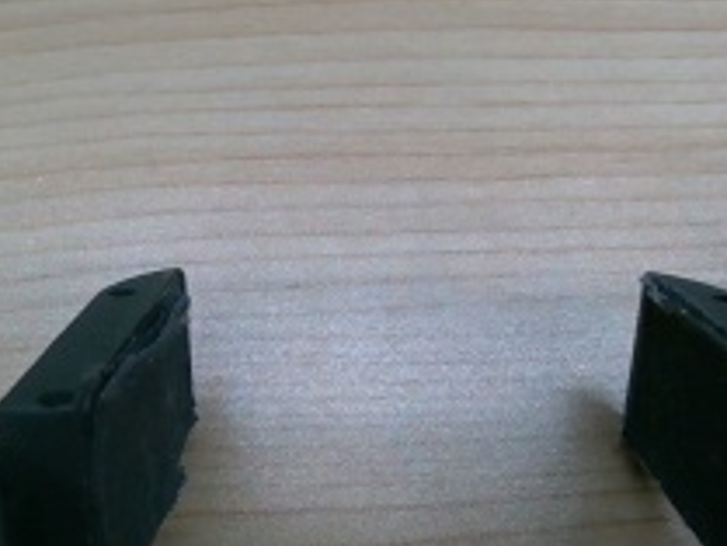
Query: Who's closer to the camera, point <269, 241> or point <81, 352>?
Result: point <81, 352>
Query: In this photo, does point <426, 297> lie less than 2.1 inches from the point the shot was taken from?
Result: no
Query: Give me the depth of point <547, 460>. In inches, please.
Result: 4
Query: How far into the scene is point <631, 252>, counting from the camera (inches)?
Result: 5
Query: does point <433, 339> sit further than 2.1 inches away from the lens
Result: yes
Query: I want to know how far point <391, 241> is from the camera. In inches, please.
Result: 5
